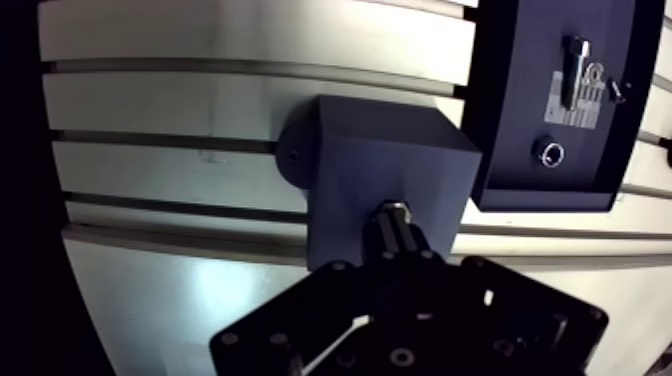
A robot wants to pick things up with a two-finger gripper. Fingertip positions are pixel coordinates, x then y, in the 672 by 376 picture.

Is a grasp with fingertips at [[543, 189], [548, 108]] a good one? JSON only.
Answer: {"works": false, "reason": "blocked"}

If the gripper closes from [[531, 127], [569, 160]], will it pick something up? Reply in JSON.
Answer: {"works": true}

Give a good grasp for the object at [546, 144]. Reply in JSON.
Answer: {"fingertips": [[514, 153], [575, 148]]}

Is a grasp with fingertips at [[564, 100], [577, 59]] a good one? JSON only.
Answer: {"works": false, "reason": "too_narrow"}

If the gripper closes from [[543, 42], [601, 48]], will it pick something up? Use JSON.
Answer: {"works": true}

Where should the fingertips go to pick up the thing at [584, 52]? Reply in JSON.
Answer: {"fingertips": [[553, 71], [588, 76]]}

